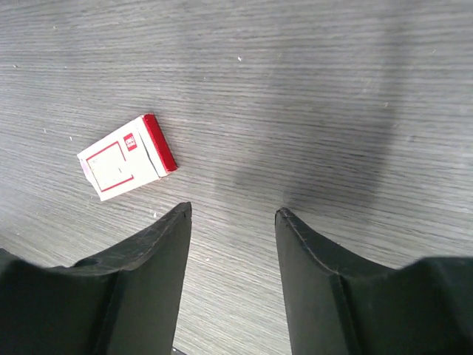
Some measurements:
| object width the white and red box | 3.8 cm. |
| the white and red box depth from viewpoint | 18.0 cm. |
